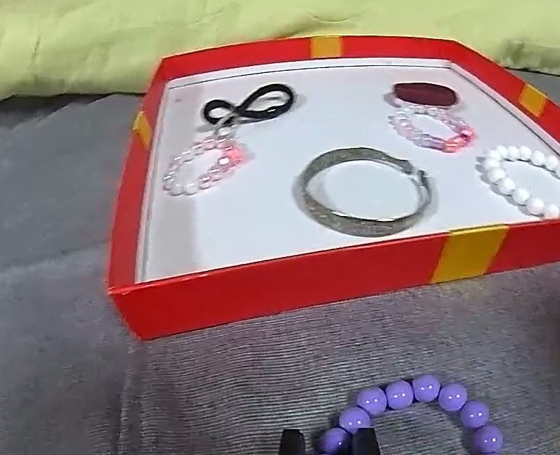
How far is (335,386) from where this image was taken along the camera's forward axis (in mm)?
133

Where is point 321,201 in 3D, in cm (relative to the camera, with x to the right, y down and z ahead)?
(2.0, -1.3, 20.5)

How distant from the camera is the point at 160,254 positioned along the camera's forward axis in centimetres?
19.0

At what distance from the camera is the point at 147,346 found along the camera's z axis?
0.505ft

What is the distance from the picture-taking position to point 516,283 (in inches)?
6.32

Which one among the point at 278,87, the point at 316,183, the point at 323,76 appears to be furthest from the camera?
the point at 323,76

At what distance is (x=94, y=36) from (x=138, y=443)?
0.330 meters

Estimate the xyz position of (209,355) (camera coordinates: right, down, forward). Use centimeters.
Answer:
(-2.6, 4.5, 14.8)

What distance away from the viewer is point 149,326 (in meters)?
0.152

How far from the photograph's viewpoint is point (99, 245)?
0.206 metres

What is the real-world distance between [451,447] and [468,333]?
0.155 feet

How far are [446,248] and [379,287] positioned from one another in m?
0.030

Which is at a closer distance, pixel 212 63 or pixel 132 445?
pixel 132 445

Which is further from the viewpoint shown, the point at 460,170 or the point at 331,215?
the point at 460,170

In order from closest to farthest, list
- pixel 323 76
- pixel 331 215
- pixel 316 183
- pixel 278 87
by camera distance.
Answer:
pixel 331 215
pixel 316 183
pixel 278 87
pixel 323 76

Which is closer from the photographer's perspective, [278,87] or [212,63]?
[278,87]

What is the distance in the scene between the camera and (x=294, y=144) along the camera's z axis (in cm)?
25.0

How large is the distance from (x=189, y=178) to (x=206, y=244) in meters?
0.056

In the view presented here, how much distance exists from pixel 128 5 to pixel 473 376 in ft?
1.254

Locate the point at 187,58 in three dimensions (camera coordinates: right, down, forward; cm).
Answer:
(-7.9, -14.7, 33.9)

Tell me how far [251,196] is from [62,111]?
25.7 cm

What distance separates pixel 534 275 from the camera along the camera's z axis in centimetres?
16.4

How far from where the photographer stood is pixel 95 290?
181mm
